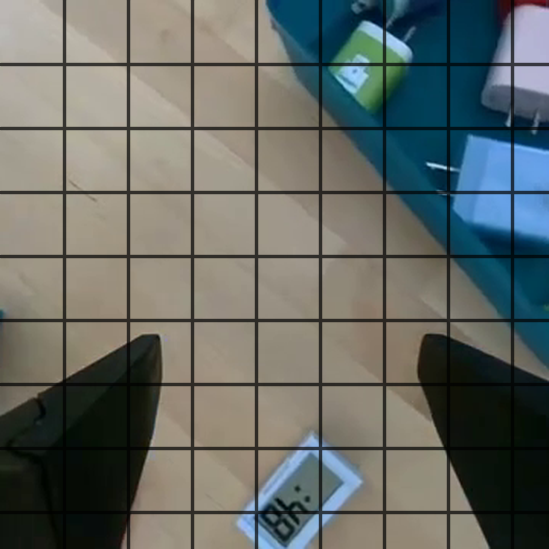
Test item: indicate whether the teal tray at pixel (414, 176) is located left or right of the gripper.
Right.
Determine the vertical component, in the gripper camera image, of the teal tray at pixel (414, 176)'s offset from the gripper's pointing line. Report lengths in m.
Up: 0.017 meters.
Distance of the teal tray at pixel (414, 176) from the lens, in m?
0.220 meters.
